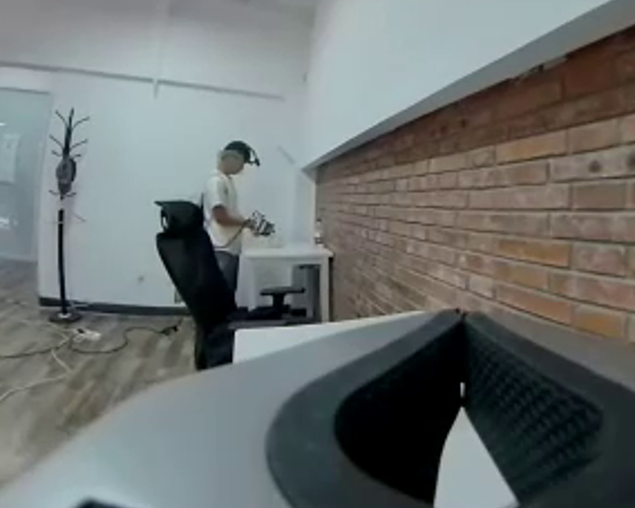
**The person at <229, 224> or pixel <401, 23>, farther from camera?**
The person at <229, 224>.

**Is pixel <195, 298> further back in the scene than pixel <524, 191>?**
Yes.

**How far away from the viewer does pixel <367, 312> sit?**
1.83 meters.

